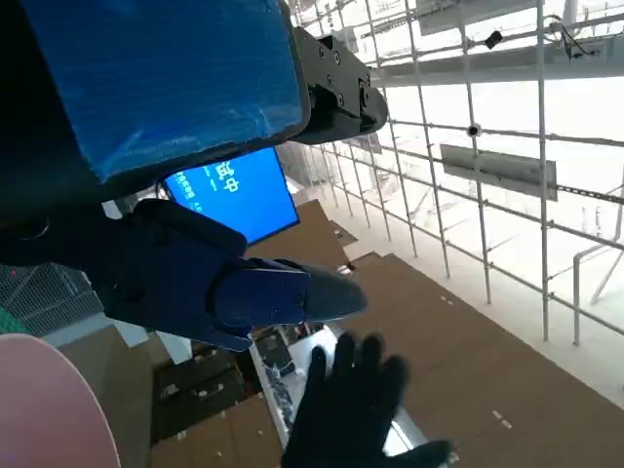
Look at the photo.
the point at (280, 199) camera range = 128 cm
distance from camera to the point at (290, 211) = 131 cm
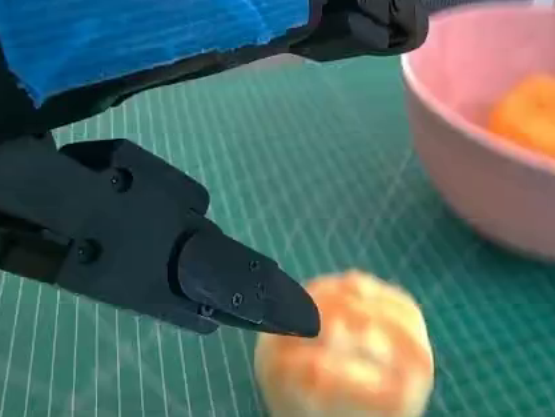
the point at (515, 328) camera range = 26 cm
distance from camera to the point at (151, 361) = 26 cm
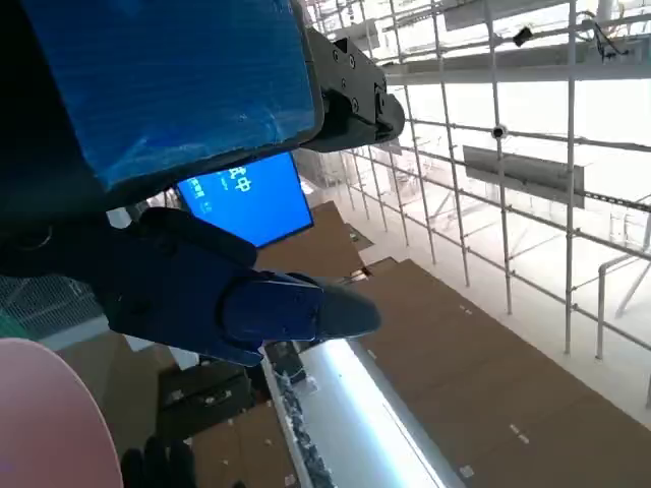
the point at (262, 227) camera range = 126 cm
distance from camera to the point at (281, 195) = 126 cm
